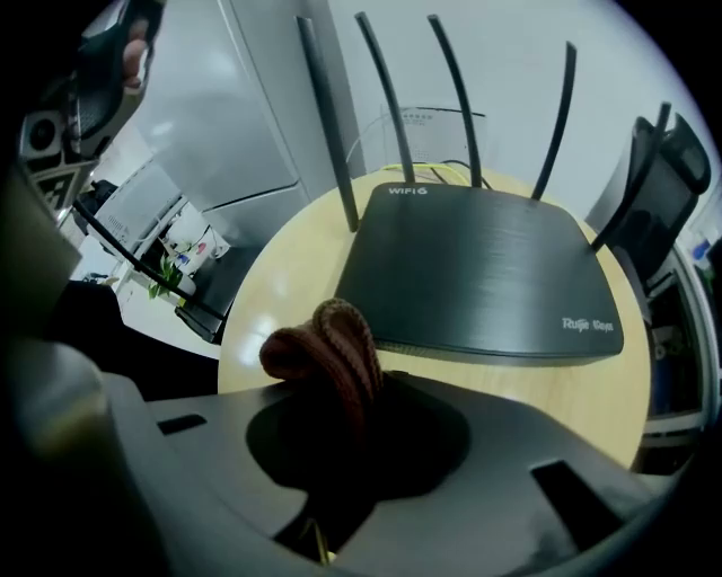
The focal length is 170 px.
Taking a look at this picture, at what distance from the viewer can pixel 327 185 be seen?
0.574 meters

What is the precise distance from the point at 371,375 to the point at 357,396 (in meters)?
0.013

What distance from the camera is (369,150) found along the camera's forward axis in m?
0.520

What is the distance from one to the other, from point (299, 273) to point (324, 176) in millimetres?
513

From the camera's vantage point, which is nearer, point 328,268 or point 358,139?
point 328,268

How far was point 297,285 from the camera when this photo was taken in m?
0.184

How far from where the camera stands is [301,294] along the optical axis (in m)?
0.176

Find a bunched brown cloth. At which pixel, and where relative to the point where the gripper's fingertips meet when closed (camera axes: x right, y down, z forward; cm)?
[323, 345], offset (-1.2, -2.3, -2.5)

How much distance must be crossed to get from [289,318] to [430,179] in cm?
31.0

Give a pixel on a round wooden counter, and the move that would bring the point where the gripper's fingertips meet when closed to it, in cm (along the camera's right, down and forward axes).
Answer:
(282, 296), offset (-8.1, -3.9, 7.2)

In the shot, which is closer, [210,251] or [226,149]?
[226,149]

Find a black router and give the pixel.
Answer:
(484,271)

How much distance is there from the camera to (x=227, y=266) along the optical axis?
586 millimetres

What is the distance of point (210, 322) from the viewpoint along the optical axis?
0.449 m

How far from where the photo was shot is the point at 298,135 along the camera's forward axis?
355 mm

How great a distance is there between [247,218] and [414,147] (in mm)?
604

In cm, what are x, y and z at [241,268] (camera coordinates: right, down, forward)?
(-45.5, -6.1, 56.5)

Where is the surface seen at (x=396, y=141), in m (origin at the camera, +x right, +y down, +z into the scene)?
(0.115, -0.476, 0.457)

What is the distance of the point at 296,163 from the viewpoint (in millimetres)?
373

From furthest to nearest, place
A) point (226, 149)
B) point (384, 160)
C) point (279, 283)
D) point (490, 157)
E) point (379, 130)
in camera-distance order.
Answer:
point (384, 160) > point (379, 130) > point (490, 157) > point (226, 149) > point (279, 283)
